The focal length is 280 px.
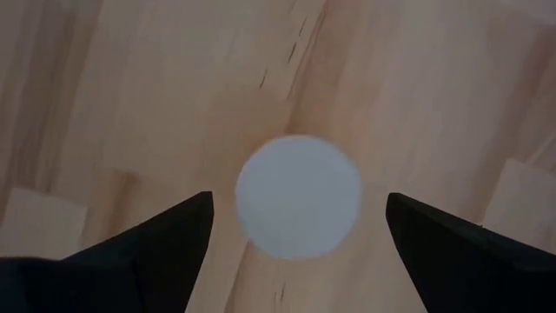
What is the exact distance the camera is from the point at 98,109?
153mm

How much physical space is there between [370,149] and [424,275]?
0.305ft

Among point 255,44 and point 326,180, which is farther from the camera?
point 255,44

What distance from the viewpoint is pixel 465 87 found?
0.168 metres

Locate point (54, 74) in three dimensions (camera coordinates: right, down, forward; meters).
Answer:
(-0.121, -0.045, 0.149)

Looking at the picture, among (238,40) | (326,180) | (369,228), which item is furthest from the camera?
(369,228)

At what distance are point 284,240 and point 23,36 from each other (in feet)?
0.558

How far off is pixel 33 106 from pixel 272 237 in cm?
15.1

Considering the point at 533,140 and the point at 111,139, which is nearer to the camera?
the point at 111,139

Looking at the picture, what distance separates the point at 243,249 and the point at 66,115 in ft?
0.408

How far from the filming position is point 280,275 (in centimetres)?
17.5

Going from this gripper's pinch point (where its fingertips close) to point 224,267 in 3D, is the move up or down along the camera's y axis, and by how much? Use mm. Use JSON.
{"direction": "down", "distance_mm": 47}

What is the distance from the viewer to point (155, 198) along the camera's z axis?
16.2 centimetres

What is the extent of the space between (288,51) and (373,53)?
0.049 meters

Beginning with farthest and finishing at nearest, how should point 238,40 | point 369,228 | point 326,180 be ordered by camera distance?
point 369,228 → point 238,40 → point 326,180

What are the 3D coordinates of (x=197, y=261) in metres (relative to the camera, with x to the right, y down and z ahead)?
(-0.026, 0.033, 0.090)

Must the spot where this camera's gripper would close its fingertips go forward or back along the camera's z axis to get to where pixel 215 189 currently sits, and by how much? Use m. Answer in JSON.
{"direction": "forward", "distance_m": 0.055}

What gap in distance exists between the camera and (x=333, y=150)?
98mm

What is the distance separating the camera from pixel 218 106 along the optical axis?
15.8 cm

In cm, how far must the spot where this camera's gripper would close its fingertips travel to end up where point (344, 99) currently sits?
8.1

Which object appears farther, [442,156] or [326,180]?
[442,156]

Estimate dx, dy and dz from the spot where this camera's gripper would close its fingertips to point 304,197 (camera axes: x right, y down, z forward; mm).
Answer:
(-1, -6, -11)

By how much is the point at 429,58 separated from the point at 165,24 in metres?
0.151

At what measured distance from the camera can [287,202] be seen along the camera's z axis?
0.098 meters

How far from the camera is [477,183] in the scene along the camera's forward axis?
6.96 inches

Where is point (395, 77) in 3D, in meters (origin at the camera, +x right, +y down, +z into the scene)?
(0.068, -0.048, 0.164)

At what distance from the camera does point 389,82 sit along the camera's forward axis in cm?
16.4
